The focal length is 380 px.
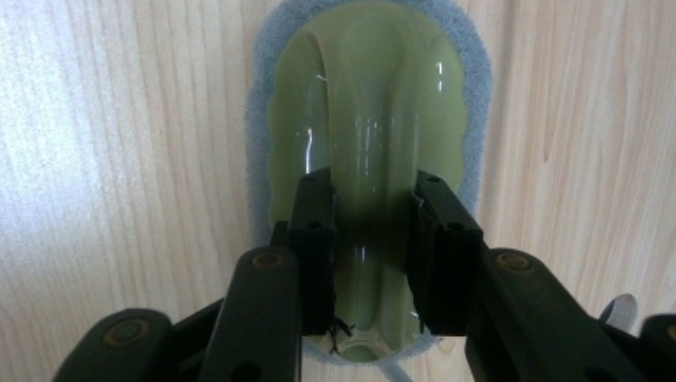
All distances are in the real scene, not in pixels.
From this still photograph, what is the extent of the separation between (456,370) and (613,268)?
0.146 meters

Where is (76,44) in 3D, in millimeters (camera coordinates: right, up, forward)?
(-87, 49, 124)

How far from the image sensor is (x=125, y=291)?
15.1 centimetres

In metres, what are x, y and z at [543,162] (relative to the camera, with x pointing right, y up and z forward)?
(0.121, 0.017, 0.226)

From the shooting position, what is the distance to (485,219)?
220 mm

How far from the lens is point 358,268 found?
0.095m

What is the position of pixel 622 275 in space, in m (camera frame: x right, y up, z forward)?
(0.216, -0.065, 0.293)

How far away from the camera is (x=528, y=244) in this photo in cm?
24.0

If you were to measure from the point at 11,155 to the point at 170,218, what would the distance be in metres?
0.055

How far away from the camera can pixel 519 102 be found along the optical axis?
0.677 feet

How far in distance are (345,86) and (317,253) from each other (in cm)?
4.0

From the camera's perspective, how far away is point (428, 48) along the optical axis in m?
0.094

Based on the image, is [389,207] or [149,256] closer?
[389,207]

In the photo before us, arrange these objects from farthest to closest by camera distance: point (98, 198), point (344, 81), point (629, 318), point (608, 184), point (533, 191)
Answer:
point (629, 318)
point (608, 184)
point (533, 191)
point (98, 198)
point (344, 81)

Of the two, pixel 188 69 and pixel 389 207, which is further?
pixel 188 69

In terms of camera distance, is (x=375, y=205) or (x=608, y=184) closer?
(x=375, y=205)

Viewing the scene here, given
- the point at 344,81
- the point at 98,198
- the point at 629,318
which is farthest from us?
the point at 629,318

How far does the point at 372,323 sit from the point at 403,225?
26 millimetres

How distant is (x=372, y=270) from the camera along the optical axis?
95mm

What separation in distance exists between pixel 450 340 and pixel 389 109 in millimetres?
193

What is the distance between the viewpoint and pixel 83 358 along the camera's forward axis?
0.052 meters

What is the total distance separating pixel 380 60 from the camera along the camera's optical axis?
3.54 inches

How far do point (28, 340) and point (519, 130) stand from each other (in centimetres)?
24.6
